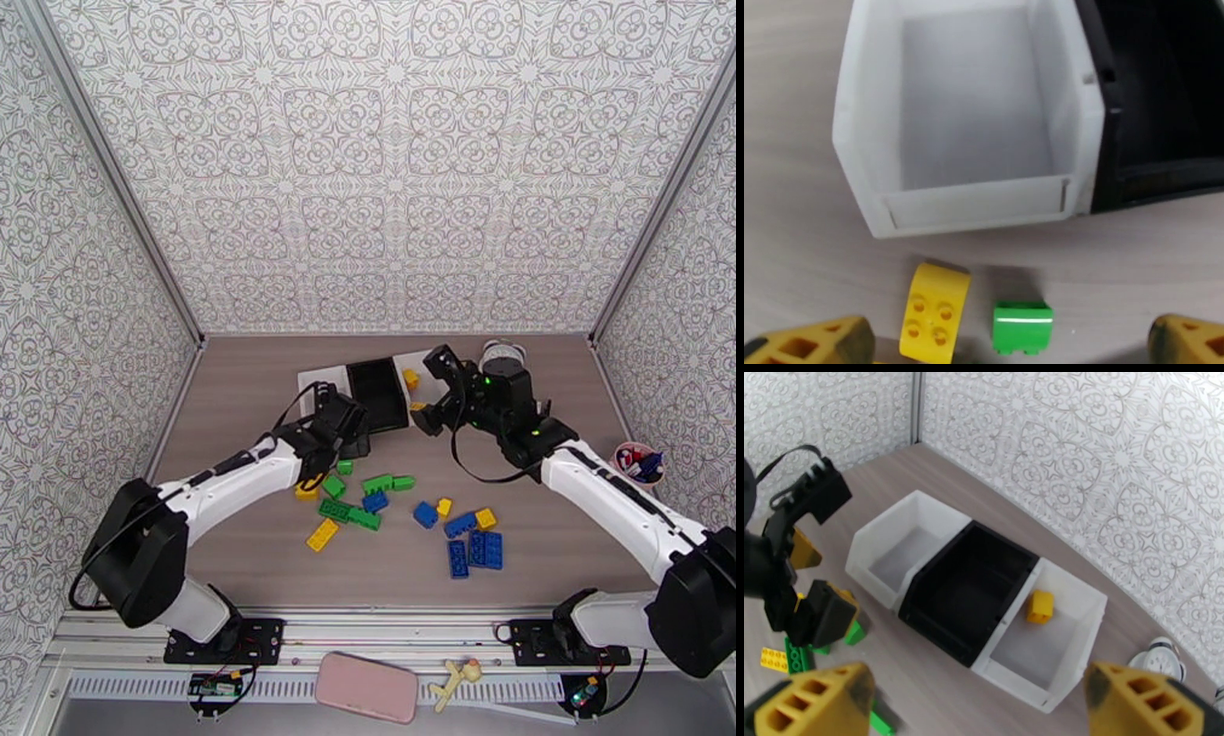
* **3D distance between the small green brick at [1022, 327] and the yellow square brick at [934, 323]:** 4.9 centimetres
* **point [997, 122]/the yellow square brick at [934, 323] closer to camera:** The yellow square brick at [934, 323]
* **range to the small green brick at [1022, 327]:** 16.3 centimetres
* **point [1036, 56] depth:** 21.3 centimetres
